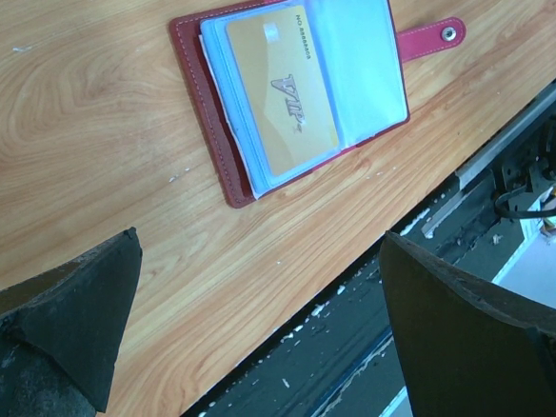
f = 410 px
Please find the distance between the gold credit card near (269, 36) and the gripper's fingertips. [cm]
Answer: Roughly 12.7 cm.
